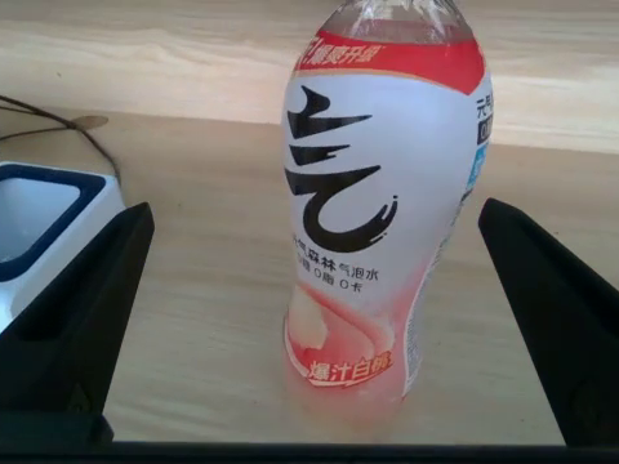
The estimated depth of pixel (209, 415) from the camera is 21.0cm.
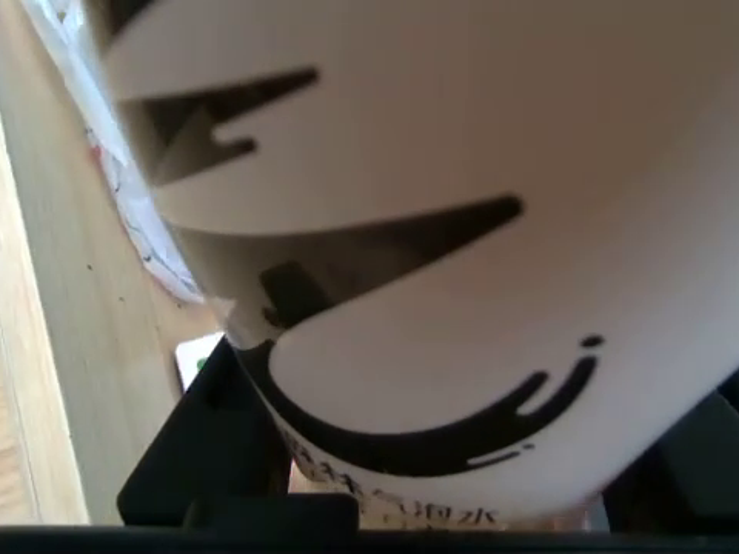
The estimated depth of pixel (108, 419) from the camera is 25.5cm.
